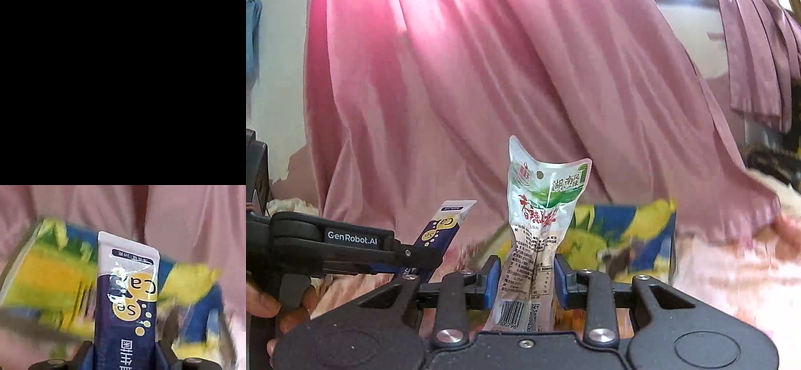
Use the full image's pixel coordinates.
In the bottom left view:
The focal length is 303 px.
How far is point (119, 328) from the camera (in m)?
0.14
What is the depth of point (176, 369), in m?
0.10
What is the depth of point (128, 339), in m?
0.14
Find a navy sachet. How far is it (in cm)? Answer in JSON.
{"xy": [125, 335], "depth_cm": 13.8}
